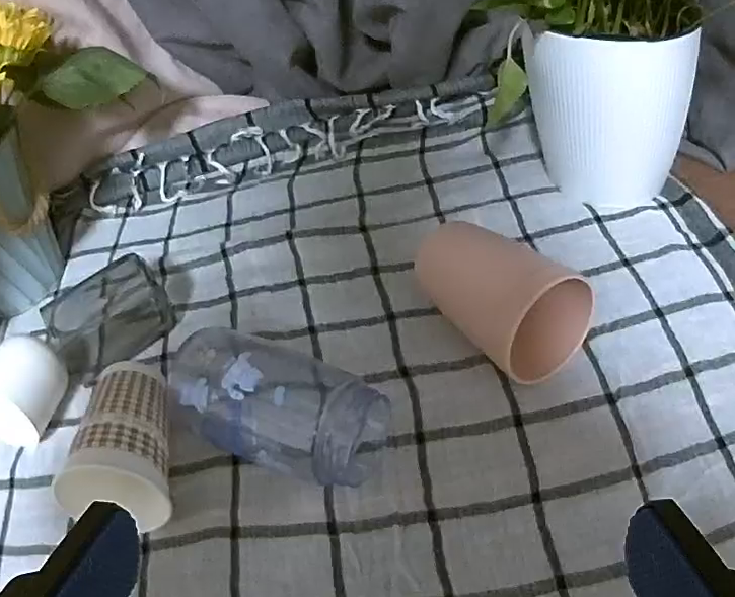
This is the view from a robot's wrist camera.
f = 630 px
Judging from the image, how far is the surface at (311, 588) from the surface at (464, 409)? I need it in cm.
~14.3cm
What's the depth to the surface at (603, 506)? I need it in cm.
~31.5cm
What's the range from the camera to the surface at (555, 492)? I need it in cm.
~32.8cm
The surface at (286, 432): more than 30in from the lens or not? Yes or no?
no
